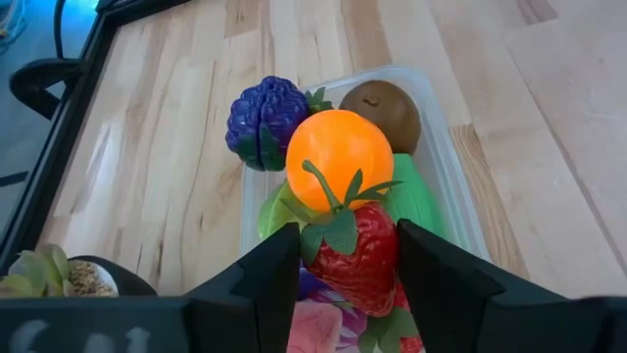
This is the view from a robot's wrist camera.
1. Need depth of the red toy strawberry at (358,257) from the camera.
The estimated depth of the red toy strawberry at (358,257) from the camera is 9.2 cm.
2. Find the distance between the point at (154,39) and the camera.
The camera's distance to the point at (154,39) comes out to 41.4 cm.
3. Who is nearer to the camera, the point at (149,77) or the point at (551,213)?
Looking at the point at (149,77) and the point at (551,213), the camera sits closer to the point at (551,213).
